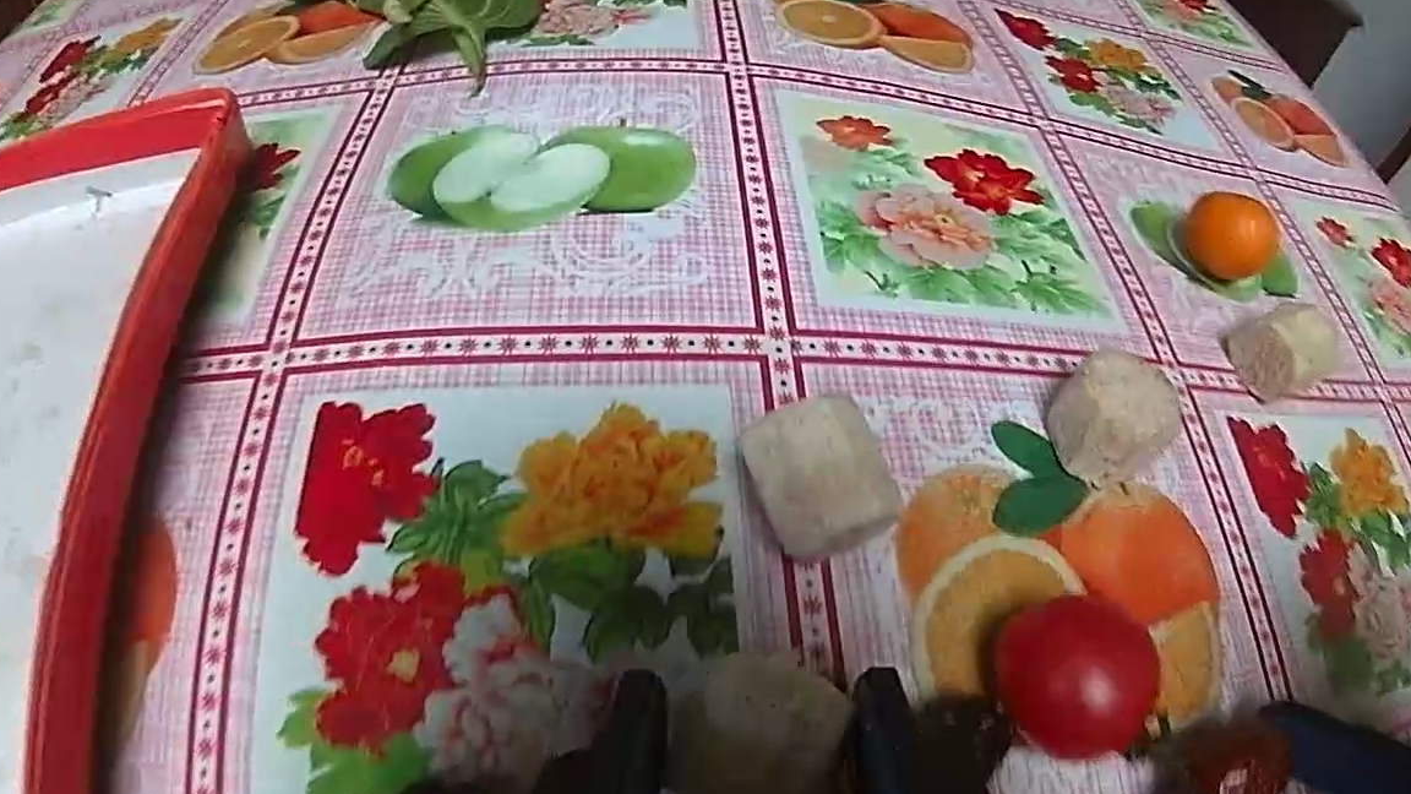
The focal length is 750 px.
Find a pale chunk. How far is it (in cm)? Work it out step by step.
Position in the image: (823, 484)
Opposite edges: (790, 405), (852, 548)
Size in the image = √((852 − 790)² + (548 − 405)²) = 156 px
Physical size ≈ 2.8 cm
Distance from the camera = focal length × physical size ÷ size in the image = 750 × 2.8 ÷ 156 = 13.5 cm
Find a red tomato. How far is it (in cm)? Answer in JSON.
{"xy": [1074, 661], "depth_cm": 12.2}
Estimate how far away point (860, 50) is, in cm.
24.9
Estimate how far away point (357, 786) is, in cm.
11.5
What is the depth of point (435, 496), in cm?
14.2
